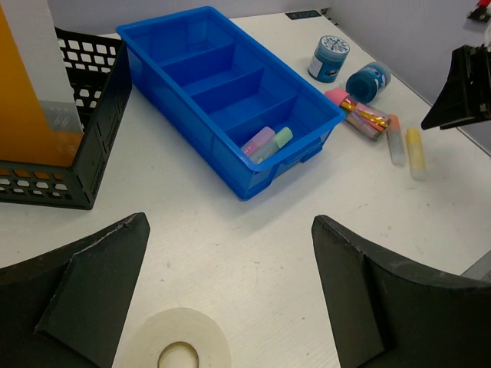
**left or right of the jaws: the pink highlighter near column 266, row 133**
The answer is right.

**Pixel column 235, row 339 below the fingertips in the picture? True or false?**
True.

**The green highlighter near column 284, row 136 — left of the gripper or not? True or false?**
false

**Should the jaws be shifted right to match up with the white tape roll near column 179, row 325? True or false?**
false

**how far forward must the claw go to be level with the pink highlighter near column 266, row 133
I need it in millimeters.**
Around 295mm forward.

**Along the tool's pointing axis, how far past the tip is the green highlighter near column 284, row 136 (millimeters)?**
293mm from the fingertips.

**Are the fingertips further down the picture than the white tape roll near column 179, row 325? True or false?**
False.

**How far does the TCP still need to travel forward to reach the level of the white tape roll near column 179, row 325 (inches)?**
0.3in more.

